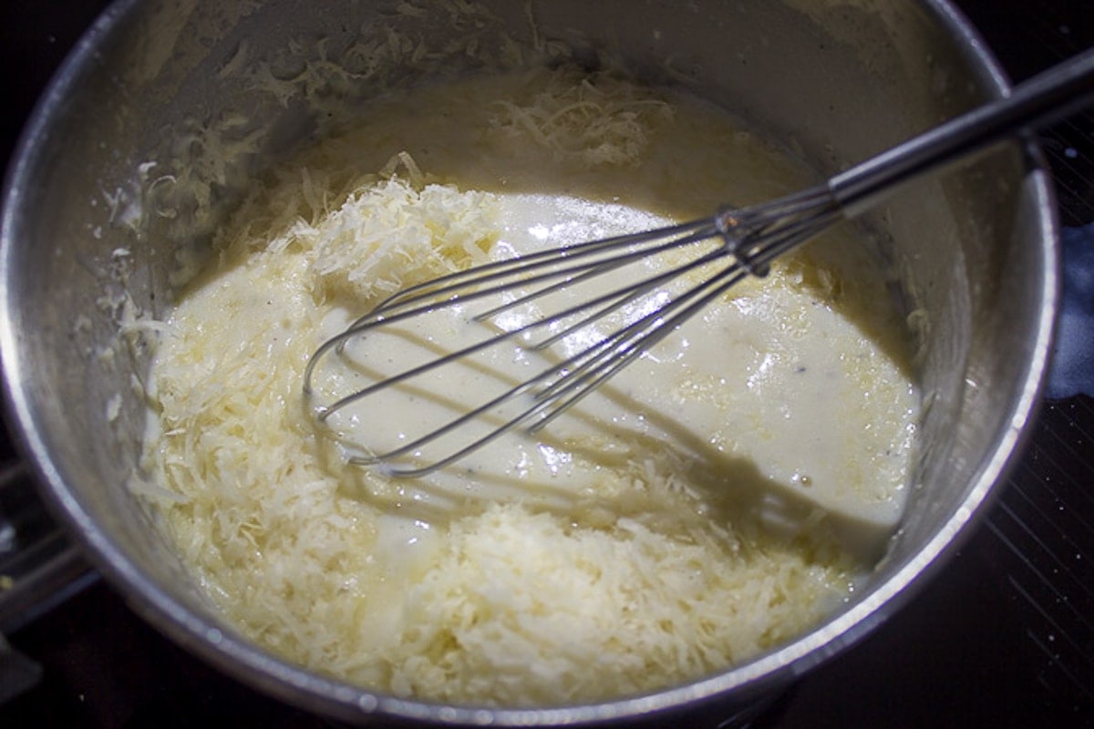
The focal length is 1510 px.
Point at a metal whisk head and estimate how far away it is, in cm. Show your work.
Location: (531, 334)
Edges: (322, 422), (838, 208)
Apparent size = √((838 - 322)² + (422 - 208)²) = 559 px
True size ≈ 12.0 cm
Depth = focal length × true size / apparent size = 1510 × 12.0 / 559 = 32.4 cm
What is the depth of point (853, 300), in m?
0.34
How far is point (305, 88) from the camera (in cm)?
36.1
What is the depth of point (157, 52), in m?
0.32
